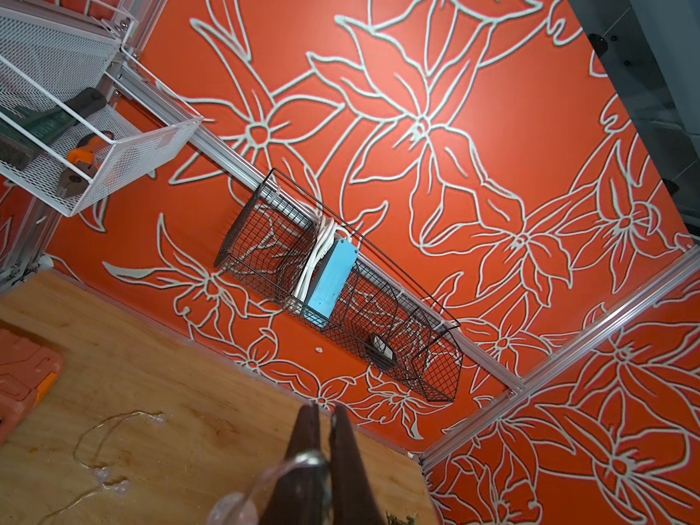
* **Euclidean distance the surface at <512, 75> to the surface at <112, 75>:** 26.0 in.
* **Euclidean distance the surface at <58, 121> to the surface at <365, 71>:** 17.0 in.
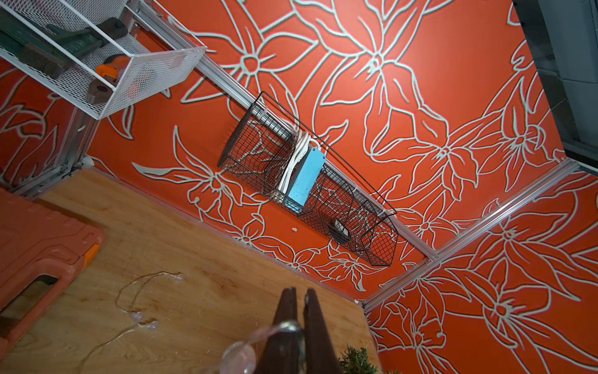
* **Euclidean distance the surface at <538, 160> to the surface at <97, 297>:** 49.9 in.
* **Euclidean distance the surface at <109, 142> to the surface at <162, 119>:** 6.1 in.
